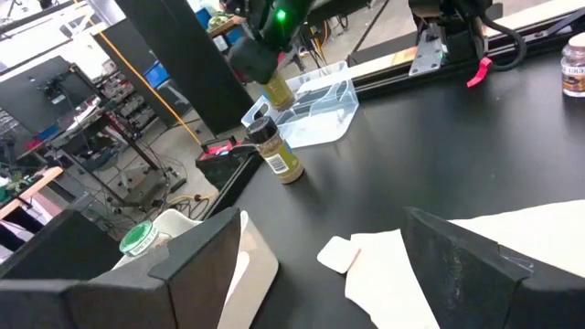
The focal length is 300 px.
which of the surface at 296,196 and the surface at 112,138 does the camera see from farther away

The surface at 112,138

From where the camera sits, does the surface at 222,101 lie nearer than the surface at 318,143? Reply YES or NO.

NO

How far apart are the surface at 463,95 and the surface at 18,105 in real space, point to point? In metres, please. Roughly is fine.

3.2 m

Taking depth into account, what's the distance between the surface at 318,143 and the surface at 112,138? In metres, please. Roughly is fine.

3.9 m

